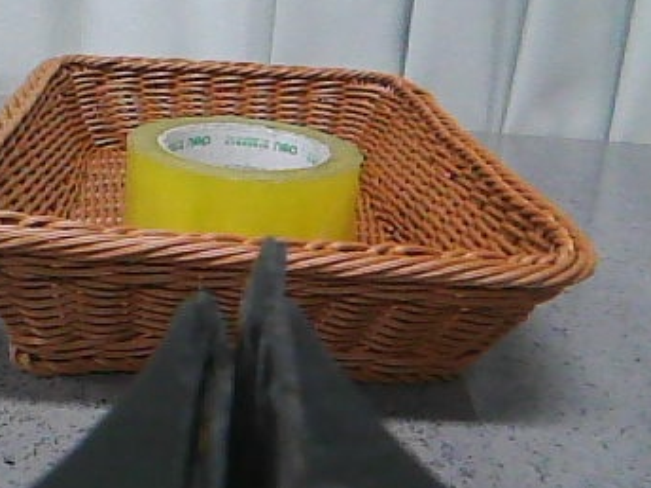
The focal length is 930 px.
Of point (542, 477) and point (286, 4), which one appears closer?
point (542, 477)

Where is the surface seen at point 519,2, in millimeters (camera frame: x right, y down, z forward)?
(165, -205, 792)

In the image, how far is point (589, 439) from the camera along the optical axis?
1.154 feet

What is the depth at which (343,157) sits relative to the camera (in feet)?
1.415

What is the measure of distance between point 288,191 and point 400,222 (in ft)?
0.385

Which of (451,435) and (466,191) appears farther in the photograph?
(466,191)

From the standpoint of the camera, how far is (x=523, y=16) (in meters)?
0.797

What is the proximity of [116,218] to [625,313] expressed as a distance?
25.8 cm

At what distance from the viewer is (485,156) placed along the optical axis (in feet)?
1.498

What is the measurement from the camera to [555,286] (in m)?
0.324

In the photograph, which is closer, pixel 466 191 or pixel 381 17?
pixel 466 191

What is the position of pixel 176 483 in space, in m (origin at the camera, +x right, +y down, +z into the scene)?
(-0.011, 0.018, 0.071)

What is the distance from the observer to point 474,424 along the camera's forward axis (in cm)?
35.1

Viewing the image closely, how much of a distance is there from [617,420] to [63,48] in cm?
55.7

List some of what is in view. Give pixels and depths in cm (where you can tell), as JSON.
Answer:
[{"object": "brown basket", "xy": [474, 252]}, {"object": "tape", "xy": [243, 174], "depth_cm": 38.6}]

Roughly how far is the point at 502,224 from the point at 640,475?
0.113 m

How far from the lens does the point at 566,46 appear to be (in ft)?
2.665

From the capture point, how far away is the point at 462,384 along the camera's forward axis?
0.377 metres
